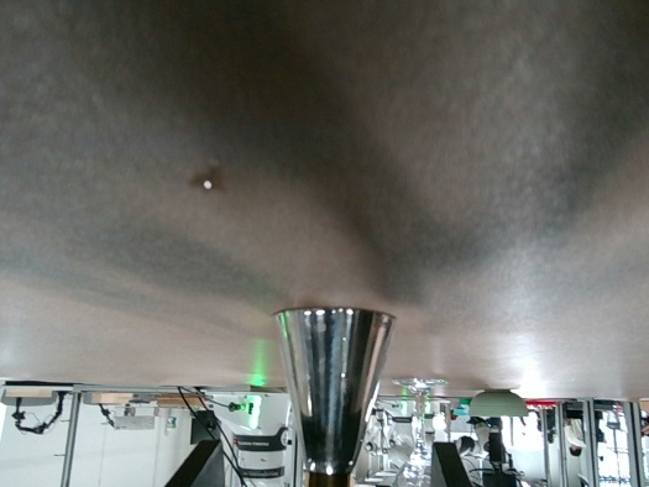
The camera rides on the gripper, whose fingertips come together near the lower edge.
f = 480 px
[request] how far are the fingertips from the jigger? Answer in cm.
[reply] ~5.5 centimeters.
